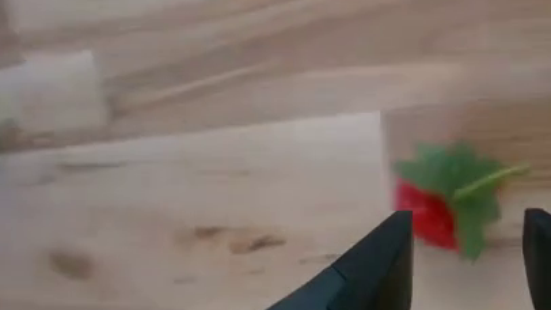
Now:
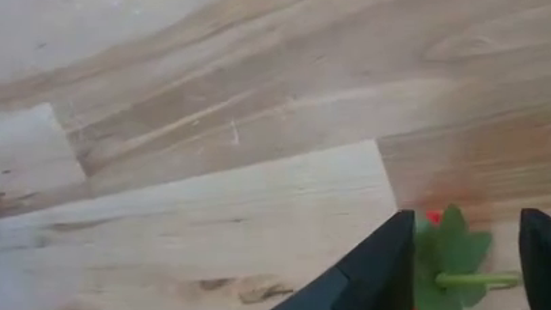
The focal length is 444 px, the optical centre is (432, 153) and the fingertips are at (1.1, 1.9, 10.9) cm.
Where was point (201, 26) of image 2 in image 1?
[246, 0]
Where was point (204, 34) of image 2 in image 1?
[248, 6]
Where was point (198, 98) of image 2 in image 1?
[232, 60]
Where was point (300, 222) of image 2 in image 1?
[300, 178]
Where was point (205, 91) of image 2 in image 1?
[239, 55]
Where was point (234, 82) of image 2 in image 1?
[265, 49]
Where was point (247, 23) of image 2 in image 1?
[287, 3]
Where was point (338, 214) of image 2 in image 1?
[334, 173]
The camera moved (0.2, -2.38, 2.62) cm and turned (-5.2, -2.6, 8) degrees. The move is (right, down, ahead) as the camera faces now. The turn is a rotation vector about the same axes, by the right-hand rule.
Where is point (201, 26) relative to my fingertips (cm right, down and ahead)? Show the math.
Same point in image 1: (246, 0)
Lens distortion: small
Without the rotation = (246, 0) rotated by (5.2, 2.6, -8) degrees = (241, -16)
Parallax in y = -16 - 26 = -42 px
Pixels from centre = -16 - 153 = -169 px
Depth = (focal length * move down - pixels from centre * move ahead) / parallax = (444 * (-2.38) - (-169) * 2.62) / (-42) = (-1056.72 - (-442.78)) / (-42) = -613.94 / (-42) = 14.6 cm
Right of the camera ≈ -7.7 cm
Down from the camera ≈ -4.2 cm
Offset = (right, down, depth) - fingertips = (-7.7, -4.2, 14.6) - (1.1, 1.9, 10.9) = (-8.8, -6.1, 3.7) cm
Between the fingers? no
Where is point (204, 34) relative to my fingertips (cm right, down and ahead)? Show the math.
Same point in image 1: (248, 6)
Lens distortion: small
Without the rotation = (248, 6) rotated by (5.2, 2.6, -8) degrees = (244, -10)
Parallax in y = -10 - 34 = -44 px
Pixels from centre = -10 - 153 = -163 px
Depth = (focal length * move down - pixels from centre * move ahead) / parallax = (444 * (-2.38) - (-163) * 2.62) / (-44) = (-1056.72 - (-427.06)) / (-44) = -629.66 / (-44) = 14.3 cm
Right of the camera = (x - centre x) * depth / focal length = (204 - 432) * 14.3 / 444 = -7.3 cm
Down from the camera = (y - centre y) * depth / focal length = (34 - 153) * 14.3 / 444 = -3.8 cm
Offset = (right, down, depth) - fingertips = (-7.3, -3.8, 14.3) - (1.1, 1.9, 10.9) = (-8.4, -5.7, 3.4) cm
Between the fingers? no
